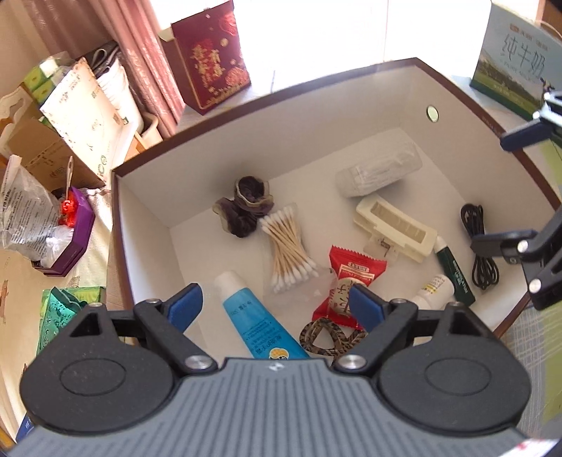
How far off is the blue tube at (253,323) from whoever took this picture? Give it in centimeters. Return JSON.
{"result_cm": 21.2}
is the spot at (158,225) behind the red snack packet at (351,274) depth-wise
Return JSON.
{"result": true}
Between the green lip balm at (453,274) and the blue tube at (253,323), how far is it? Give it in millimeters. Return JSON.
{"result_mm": 203}
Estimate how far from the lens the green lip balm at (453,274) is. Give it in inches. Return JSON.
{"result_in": 8.6}
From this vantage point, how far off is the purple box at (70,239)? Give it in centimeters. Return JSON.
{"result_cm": 61.4}
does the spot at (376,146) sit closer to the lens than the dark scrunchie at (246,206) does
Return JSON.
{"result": false}
